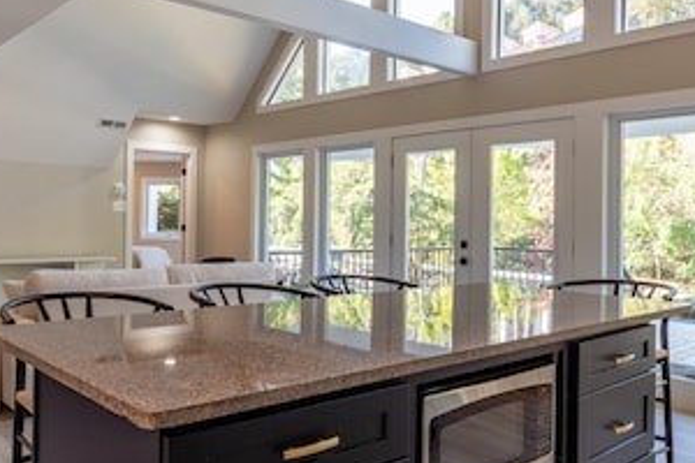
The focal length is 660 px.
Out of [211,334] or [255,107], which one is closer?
[211,334]

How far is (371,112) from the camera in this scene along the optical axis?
6.27 metres

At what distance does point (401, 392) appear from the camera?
56.6 inches

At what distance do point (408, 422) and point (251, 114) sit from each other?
257 inches

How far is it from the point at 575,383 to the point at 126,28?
18.2 feet

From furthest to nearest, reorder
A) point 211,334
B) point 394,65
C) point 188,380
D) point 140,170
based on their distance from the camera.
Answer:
point 140,170 → point 394,65 → point 211,334 → point 188,380

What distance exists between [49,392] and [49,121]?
577cm

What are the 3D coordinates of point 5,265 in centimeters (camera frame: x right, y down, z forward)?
(-350, 34, 655)

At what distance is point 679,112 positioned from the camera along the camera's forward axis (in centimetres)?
440

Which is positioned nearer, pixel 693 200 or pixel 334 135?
pixel 693 200

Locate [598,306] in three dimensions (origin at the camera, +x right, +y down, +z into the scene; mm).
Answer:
(884, 264, 2452)

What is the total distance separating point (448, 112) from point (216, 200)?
139 inches

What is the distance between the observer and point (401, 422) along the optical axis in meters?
1.43

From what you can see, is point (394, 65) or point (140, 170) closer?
point (394, 65)

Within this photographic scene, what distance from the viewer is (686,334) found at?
4594 millimetres

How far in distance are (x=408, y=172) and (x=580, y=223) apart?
1672mm

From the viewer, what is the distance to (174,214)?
1036 centimetres

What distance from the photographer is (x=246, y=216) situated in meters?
7.64

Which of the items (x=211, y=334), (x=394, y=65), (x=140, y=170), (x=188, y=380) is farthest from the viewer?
(x=140, y=170)

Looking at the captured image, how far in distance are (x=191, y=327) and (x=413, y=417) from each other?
66cm

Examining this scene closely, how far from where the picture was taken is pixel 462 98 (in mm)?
5573

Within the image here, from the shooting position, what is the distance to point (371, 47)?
15.1ft

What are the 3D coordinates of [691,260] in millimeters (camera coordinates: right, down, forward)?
(2190, 178, 4460)
